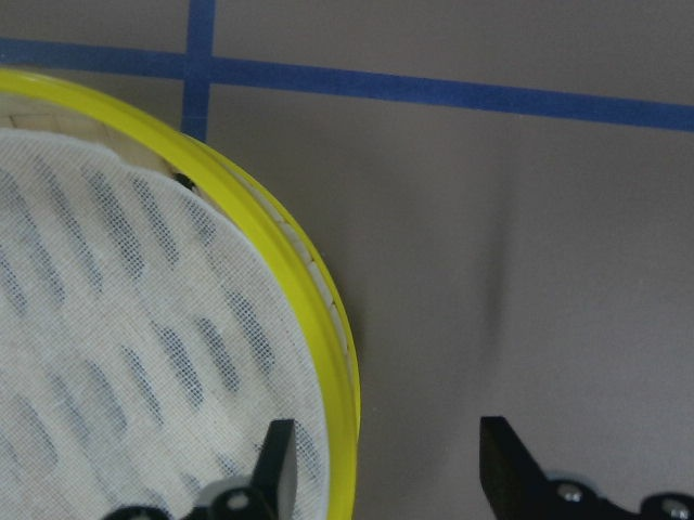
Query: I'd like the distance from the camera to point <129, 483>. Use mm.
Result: 178 mm
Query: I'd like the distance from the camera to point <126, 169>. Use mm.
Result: 162 mm
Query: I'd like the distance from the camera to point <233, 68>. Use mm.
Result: 192 mm
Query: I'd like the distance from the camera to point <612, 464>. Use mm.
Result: 201 mm
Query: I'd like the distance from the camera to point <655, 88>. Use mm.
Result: 192 mm
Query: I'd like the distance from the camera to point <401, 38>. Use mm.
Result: 191 mm
